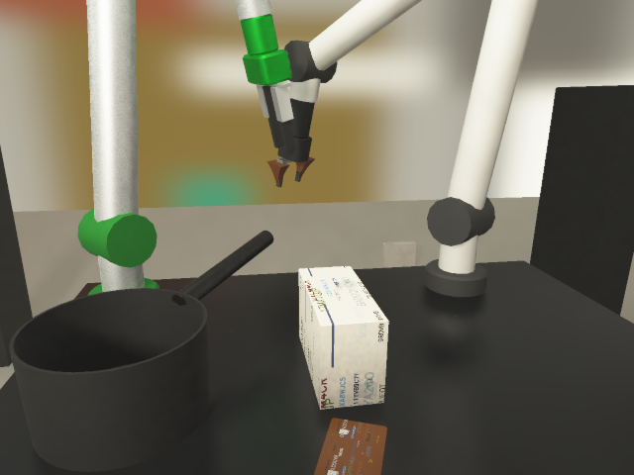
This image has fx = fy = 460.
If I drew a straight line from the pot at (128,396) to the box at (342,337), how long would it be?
19.3 cm.
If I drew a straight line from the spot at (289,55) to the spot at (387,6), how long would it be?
22.4 cm.
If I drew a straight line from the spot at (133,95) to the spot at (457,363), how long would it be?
52.7 cm.
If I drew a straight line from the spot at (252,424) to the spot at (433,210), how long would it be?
43.2 cm.
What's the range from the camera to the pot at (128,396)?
37.5 cm.
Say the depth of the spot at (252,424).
44.6 cm.
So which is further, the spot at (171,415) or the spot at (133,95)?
The spot at (133,95).
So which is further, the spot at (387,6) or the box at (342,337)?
The spot at (387,6).
